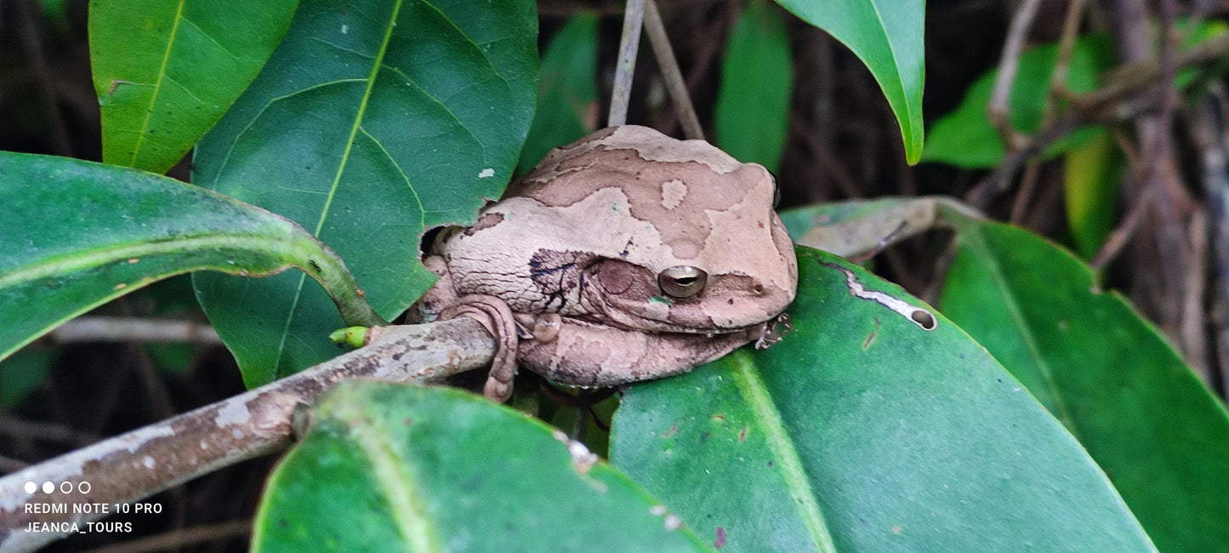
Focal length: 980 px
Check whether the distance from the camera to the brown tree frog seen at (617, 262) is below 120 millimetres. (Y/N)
N

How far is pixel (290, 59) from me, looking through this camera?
169 millimetres

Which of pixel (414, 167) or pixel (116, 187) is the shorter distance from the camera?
pixel (116, 187)

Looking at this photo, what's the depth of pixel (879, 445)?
151 millimetres

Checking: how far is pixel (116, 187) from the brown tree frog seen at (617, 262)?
80 millimetres

